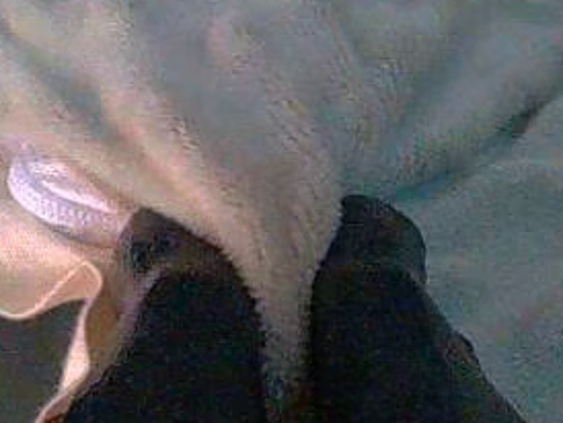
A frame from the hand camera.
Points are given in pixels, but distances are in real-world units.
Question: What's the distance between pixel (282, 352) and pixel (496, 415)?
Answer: 1.9 centimeters.

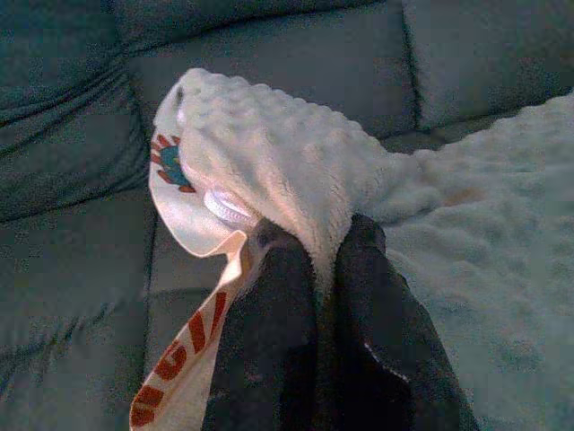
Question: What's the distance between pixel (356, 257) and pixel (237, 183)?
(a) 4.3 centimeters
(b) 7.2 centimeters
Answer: (a) 4.3 centimeters

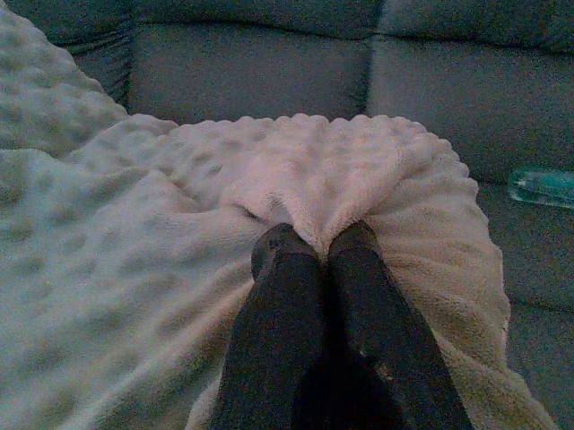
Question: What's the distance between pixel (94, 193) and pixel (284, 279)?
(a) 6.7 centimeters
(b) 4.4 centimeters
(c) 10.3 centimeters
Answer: (c) 10.3 centimeters

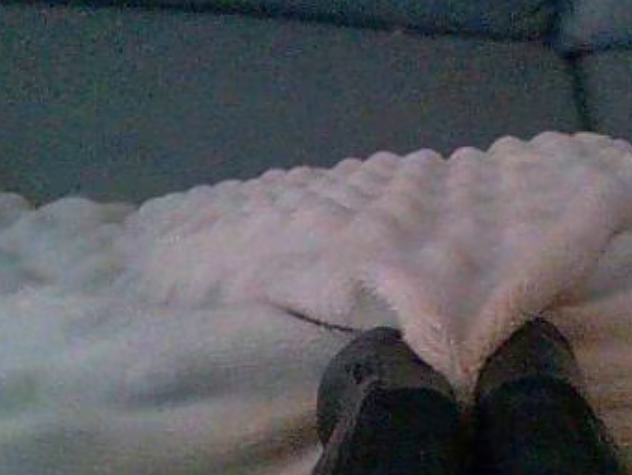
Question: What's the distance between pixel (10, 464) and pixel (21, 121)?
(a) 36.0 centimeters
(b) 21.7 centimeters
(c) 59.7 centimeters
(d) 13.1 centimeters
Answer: (a) 36.0 centimeters

